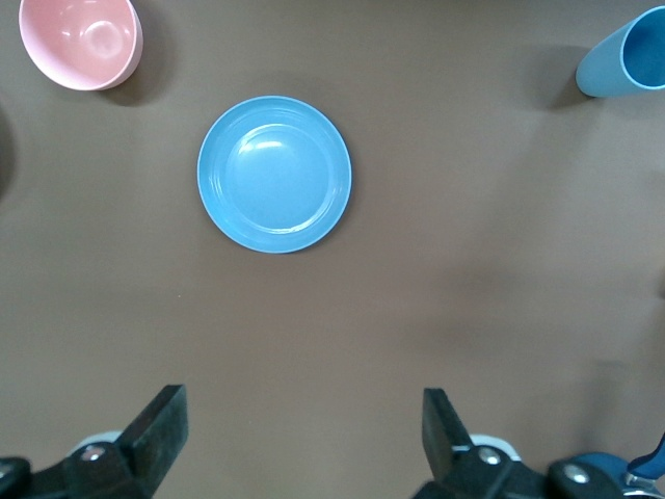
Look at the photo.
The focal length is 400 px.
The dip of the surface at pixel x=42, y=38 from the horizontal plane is 64 degrees.
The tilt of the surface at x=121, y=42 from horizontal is 14 degrees.
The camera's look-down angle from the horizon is 79 degrees.
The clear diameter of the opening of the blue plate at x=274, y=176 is 19 centimeters.
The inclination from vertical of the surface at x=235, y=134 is 75 degrees.
